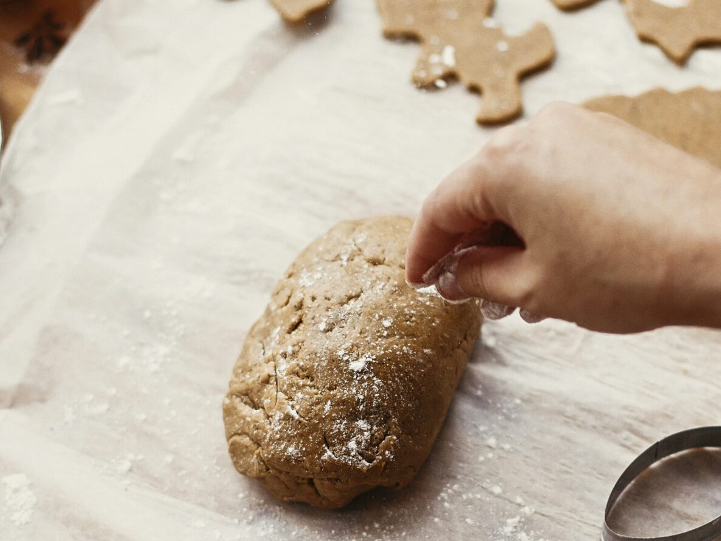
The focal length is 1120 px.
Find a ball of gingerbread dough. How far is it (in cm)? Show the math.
Position in the image: (348, 370)
Edges: (285, 498), (410, 220)
Span in pixels = sqrt((410 - 285)^2 + (498 - 220)^2) = 305 px
Real span: about 13.0 cm
Distance = focal length * real span / span in pixels = 1120 * 13.0 / 305 = 47.7 cm
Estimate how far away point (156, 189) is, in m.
0.545
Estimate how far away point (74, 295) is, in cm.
52.8
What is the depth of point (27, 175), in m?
0.545
